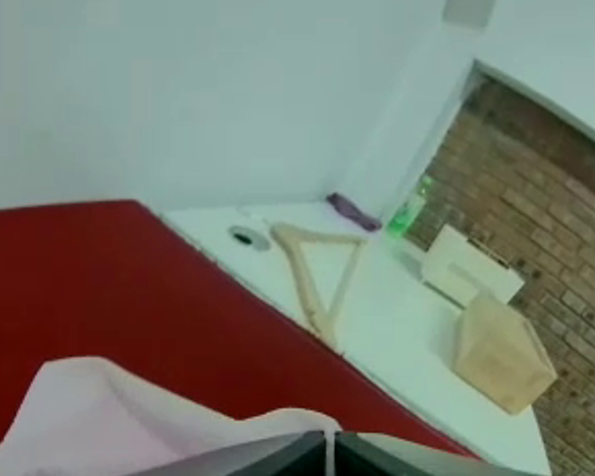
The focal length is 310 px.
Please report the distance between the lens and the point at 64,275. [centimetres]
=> About 22.7 cm from the camera.
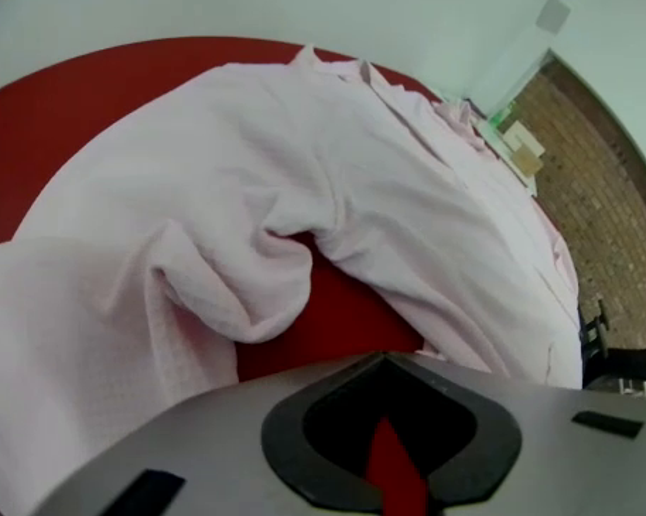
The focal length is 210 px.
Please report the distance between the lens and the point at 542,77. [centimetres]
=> About 62.7 cm from the camera.
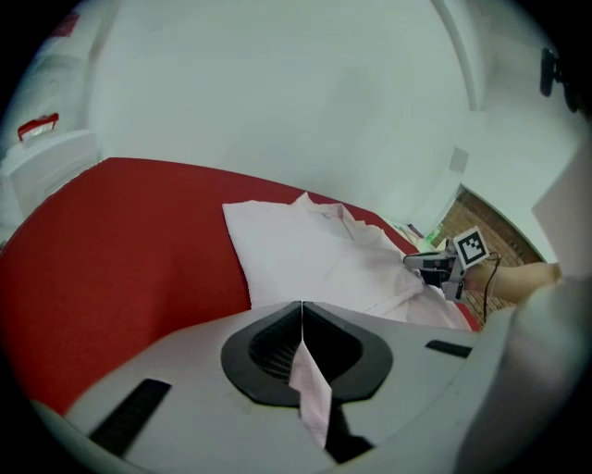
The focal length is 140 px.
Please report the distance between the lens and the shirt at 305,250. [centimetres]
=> About 20.9 cm from the camera.
